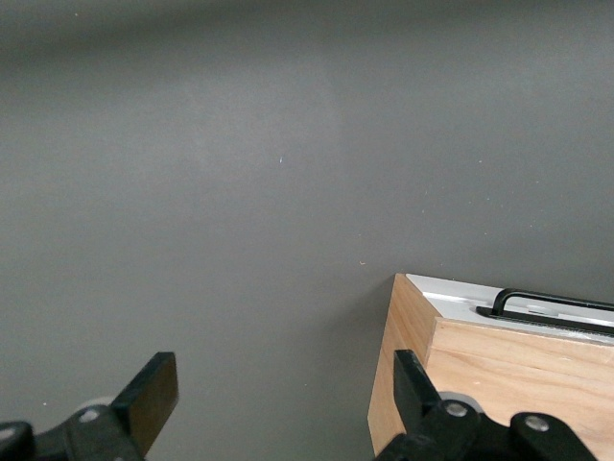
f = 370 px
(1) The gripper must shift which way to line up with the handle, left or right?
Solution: right
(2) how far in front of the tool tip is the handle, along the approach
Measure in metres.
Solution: 0.275 meters
